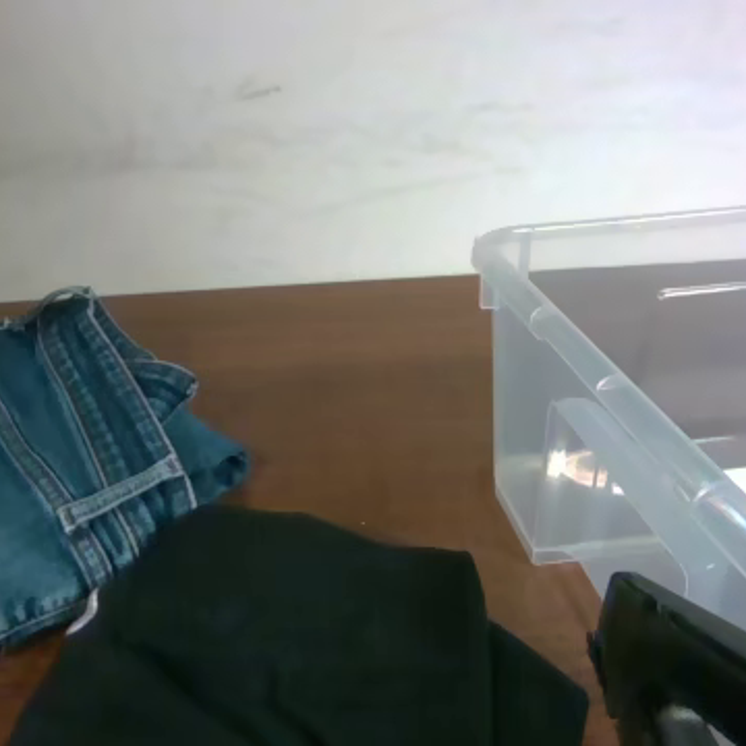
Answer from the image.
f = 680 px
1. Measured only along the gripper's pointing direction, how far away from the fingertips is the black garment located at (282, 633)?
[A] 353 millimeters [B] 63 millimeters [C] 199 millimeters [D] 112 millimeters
D
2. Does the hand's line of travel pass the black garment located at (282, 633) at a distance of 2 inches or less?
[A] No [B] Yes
A
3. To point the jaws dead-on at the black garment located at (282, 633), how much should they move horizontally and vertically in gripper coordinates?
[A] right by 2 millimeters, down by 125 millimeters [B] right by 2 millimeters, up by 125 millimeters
A
